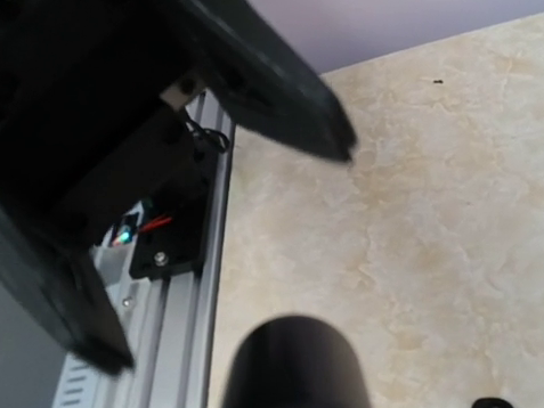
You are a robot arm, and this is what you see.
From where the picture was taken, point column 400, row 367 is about 356mm away.
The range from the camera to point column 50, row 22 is 139mm.
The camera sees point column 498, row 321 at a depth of 353mm.
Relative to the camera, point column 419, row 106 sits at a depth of 554mm.
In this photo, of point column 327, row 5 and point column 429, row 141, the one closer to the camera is point column 429, row 141.
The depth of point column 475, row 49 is 597mm.
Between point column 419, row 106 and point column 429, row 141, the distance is 59mm.
